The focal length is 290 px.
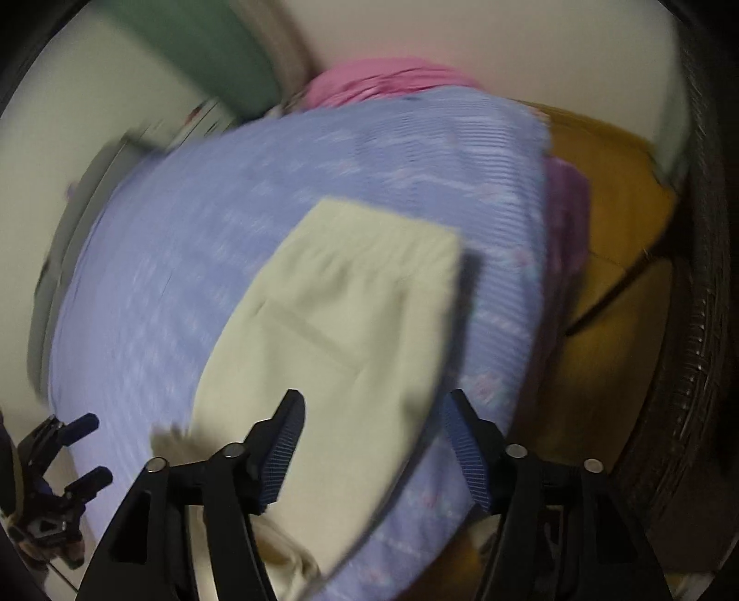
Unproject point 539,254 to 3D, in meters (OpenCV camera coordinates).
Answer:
(0.143, -0.054, 0.209)

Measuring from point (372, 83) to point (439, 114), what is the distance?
880 mm

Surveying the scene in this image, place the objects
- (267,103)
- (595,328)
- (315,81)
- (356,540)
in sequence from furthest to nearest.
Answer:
1. (267,103)
2. (315,81)
3. (595,328)
4. (356,540)

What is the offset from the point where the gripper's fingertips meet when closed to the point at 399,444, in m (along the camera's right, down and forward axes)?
(0.019, 0.057, 0.065)

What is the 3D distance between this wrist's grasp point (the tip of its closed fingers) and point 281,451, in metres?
0.054

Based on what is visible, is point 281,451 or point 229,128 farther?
point 229,128

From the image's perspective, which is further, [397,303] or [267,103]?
[267,103]

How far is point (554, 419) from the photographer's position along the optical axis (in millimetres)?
557

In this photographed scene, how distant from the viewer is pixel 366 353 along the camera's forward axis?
8.43 inches

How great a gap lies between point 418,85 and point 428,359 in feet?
3.590

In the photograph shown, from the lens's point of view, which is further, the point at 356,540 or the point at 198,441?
the point at 198,441

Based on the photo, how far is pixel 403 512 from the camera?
20.2 cm

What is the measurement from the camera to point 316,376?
0.779 feet

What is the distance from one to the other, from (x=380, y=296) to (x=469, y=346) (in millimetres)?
78

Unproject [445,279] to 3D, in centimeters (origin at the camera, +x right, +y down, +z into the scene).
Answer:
(5.1, -2.7, 19.1)

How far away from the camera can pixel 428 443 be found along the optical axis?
0.679 feet

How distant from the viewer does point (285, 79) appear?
95.1 centimetres

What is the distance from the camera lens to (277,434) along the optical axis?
8.6 cm

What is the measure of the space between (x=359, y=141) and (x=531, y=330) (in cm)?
29.4

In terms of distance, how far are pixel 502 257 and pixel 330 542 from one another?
0.965ft

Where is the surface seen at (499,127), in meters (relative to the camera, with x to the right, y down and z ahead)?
(0.136, -0.205, 0.233)

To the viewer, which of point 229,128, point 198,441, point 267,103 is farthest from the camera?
point 229,128

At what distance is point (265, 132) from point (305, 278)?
412mm

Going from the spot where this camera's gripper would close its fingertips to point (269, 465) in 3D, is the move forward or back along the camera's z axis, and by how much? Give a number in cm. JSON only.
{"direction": "back", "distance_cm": 5.5}

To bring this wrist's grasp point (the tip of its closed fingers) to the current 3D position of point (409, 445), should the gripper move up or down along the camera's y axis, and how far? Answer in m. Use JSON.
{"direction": "down", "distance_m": 0.058}

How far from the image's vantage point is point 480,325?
21.1 centimetres

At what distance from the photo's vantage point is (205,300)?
1.086 ft
